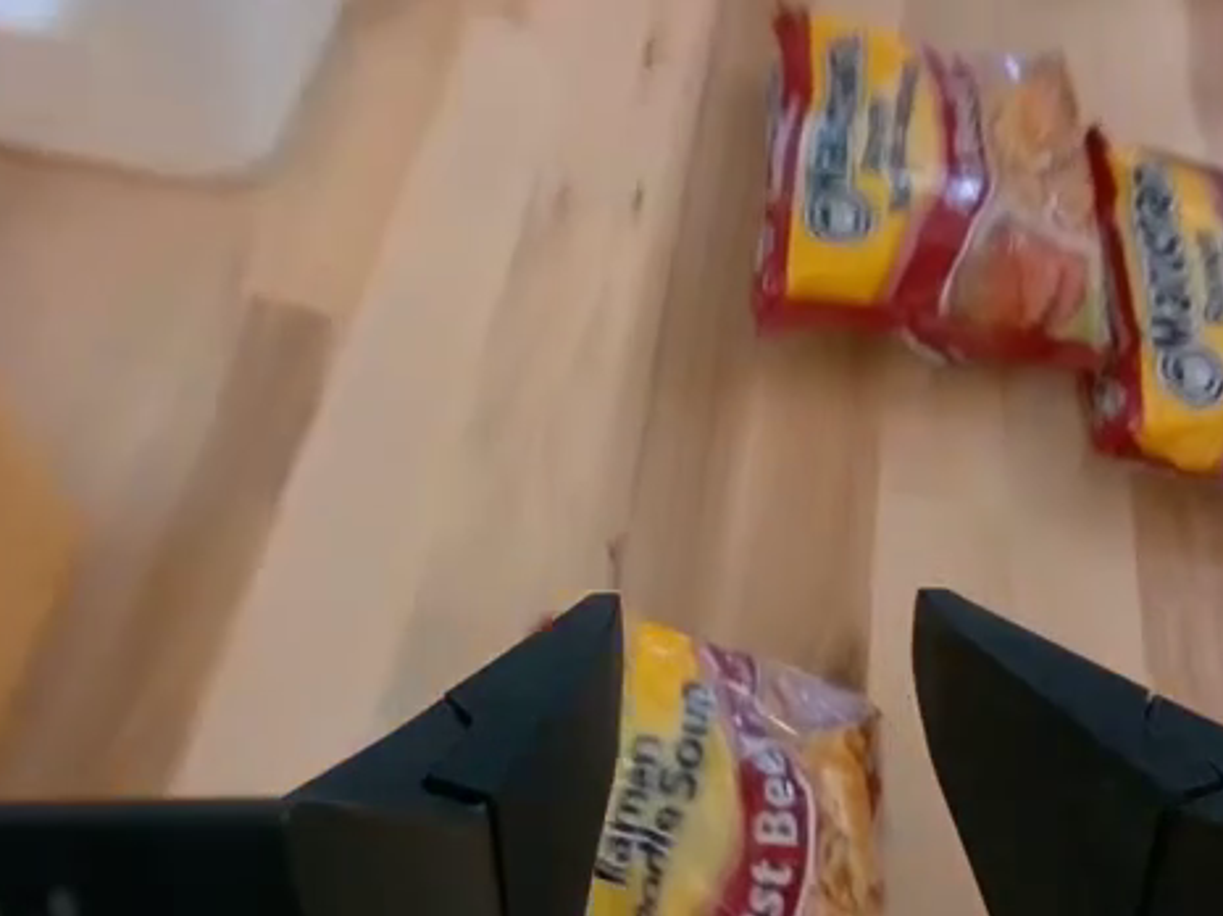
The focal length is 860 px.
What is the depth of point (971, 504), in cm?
27.3
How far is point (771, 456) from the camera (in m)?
0.270
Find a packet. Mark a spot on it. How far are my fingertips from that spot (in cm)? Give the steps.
Where the fingertips would meet: pixel (765, 631), depth ≈ 11.0 cm
Packet: pixel (927, 238), depth ≈ 27.2 cm
Forward = object depth − fingertip depth = 27.2 − 11.0 = 16.2 cm
Right of the fingertips ≈ 6.7 cm
Down from the fingertips ≈ -9.7 cm
Total distance = √(forward² + right² + down²) = √(16.2² + 6.7² + (-9.7)²) = 20.0 cm
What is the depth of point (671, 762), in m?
0.184
